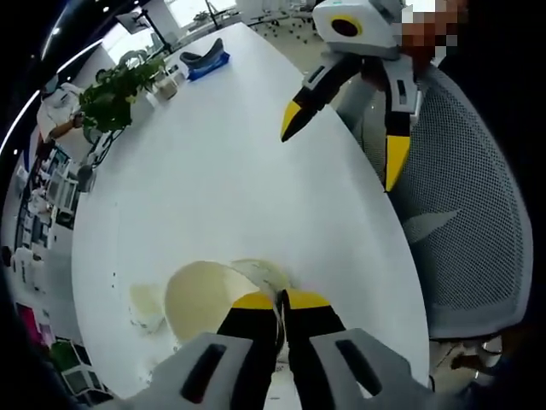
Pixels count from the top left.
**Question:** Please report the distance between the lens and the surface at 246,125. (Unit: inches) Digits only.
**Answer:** 13.2

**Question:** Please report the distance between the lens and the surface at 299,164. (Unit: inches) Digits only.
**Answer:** 10.9

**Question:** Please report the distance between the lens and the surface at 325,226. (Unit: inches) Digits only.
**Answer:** 9.2

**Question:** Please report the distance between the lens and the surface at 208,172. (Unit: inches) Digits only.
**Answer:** 12.3

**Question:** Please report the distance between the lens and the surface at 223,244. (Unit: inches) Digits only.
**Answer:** 10.1

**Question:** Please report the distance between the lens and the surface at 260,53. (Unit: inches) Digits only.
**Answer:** 19.2

